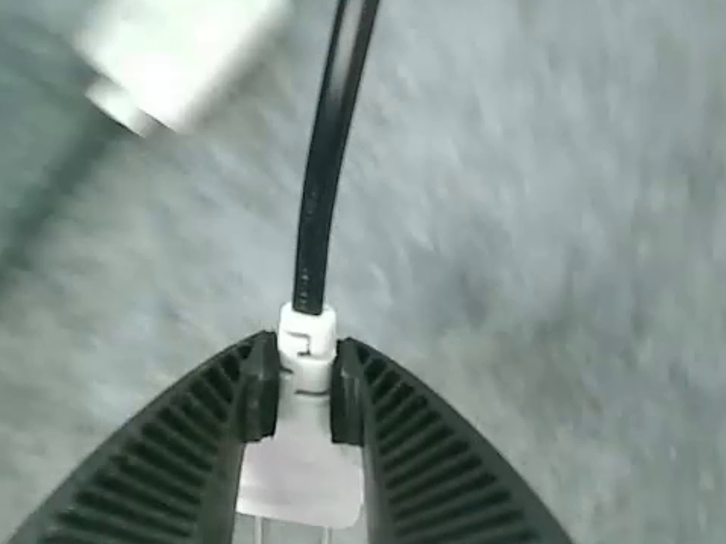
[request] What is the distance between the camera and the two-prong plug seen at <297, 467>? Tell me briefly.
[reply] 13.6 cm from the camera.
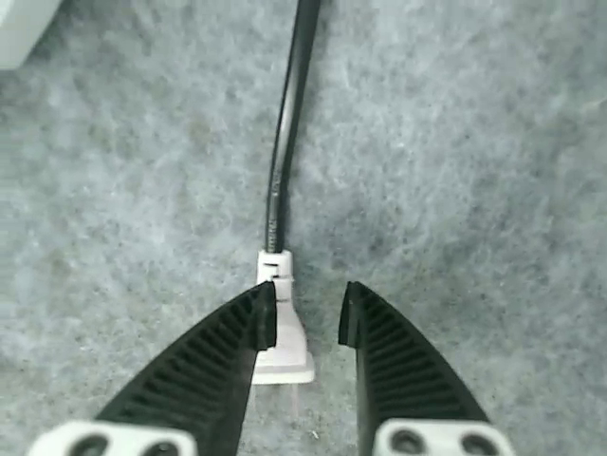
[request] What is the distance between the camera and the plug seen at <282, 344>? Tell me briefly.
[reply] 13.3 cm from the camera.
